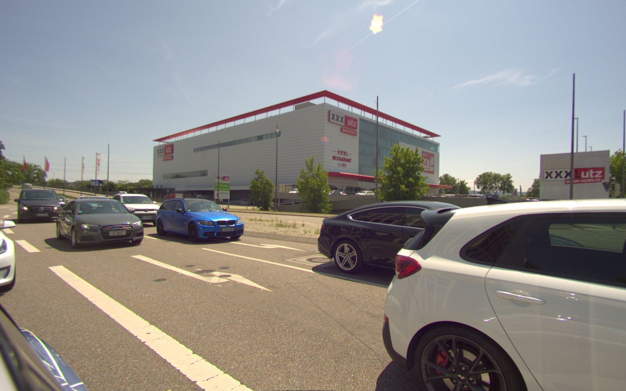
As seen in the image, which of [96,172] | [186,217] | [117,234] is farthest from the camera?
[96,172]

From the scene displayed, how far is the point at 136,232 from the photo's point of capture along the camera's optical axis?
10040mm

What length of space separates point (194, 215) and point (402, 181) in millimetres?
26563

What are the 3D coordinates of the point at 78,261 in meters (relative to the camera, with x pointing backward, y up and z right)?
(-7.35, -1.48, -5.19)

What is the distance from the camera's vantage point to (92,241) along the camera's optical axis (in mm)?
9078

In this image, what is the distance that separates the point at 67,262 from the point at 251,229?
716 cm

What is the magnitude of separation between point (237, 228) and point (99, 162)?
260ft

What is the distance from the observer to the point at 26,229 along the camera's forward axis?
49.7ft

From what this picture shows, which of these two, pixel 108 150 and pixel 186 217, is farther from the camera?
pixel 108 150

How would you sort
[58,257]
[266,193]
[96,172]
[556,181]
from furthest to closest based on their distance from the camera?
[96,172]
[266,193]
[556,181]
[58,257]

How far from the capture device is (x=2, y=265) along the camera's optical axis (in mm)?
4901

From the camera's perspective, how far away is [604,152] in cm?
2785

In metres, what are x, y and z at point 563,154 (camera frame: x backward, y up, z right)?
(-29.98, 3.56, 23.51)

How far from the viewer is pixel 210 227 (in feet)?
34.9

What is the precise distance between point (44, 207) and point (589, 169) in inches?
1608

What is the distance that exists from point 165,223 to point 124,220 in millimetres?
2495

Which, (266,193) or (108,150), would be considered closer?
(266,193)

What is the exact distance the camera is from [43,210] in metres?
18.0

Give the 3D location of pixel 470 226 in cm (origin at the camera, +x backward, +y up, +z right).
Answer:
(-220, -21, 110)

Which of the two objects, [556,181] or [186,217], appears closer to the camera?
[186,217]

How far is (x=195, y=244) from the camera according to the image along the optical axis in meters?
10.3

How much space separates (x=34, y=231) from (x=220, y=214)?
8849mm

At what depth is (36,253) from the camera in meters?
8.48
